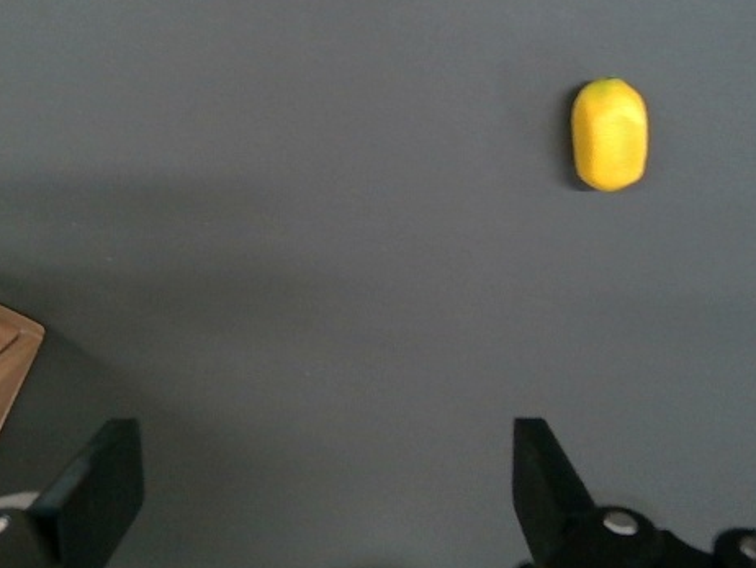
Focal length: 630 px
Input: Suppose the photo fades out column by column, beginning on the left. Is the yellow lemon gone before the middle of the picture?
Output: no
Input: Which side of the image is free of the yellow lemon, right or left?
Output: left
